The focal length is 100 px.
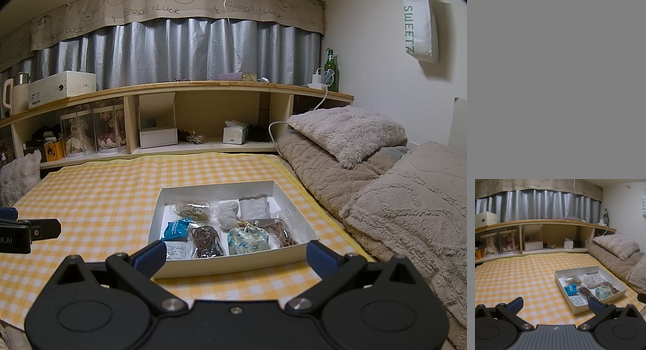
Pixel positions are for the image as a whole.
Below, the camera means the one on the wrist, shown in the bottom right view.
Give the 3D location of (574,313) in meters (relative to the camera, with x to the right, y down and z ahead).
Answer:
(0.055, 0.181, 0.329)

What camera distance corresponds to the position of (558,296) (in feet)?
1.400

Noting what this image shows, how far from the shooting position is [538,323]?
0.285 m

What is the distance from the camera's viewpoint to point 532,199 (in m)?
0.882

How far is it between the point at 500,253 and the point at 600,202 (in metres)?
1.434

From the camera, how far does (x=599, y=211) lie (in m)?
1.192

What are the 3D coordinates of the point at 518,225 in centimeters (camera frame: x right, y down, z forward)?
(-31.6, -31.4, 67.5)

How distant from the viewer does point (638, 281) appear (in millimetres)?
454

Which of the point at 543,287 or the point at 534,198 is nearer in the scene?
the point at 543,287

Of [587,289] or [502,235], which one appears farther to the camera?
[502,235]

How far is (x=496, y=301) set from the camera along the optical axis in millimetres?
342

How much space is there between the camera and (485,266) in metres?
0.579

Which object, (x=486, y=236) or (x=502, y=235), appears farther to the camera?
(x=502, y=235)

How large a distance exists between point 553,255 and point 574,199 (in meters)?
0.811

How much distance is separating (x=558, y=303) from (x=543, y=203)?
102.9cm

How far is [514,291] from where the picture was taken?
421 millimetres

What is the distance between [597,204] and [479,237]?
1507mm
